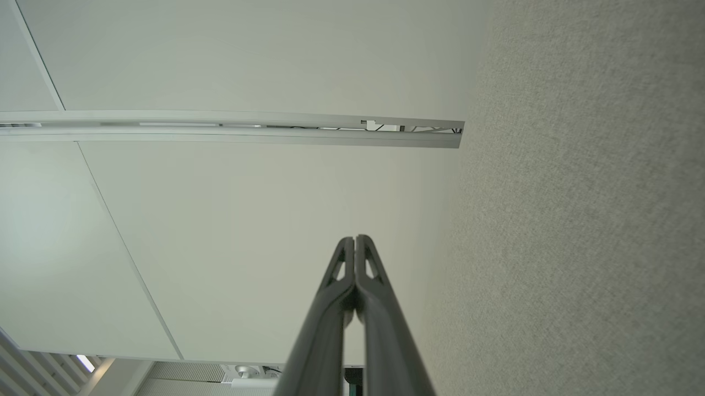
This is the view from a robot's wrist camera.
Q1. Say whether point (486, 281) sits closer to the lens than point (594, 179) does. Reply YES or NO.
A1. NO.

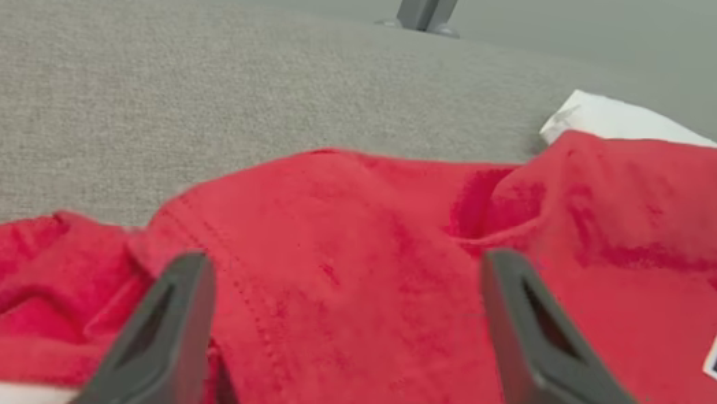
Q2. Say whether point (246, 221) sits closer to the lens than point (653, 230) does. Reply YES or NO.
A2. YES.

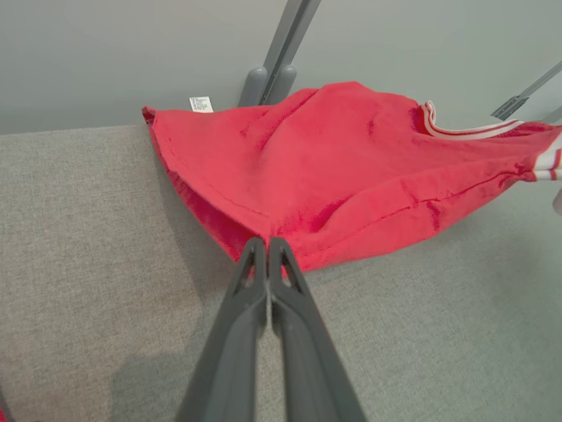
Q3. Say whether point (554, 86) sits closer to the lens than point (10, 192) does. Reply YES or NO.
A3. NO.

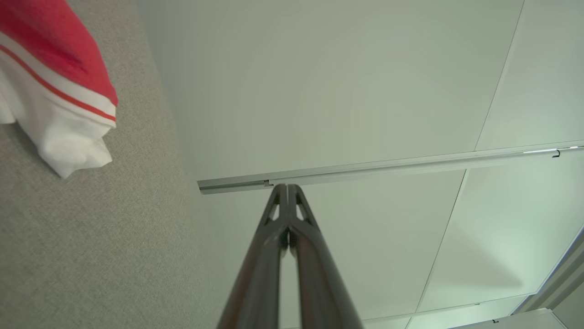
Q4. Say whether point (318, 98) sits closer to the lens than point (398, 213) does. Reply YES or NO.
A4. YES.

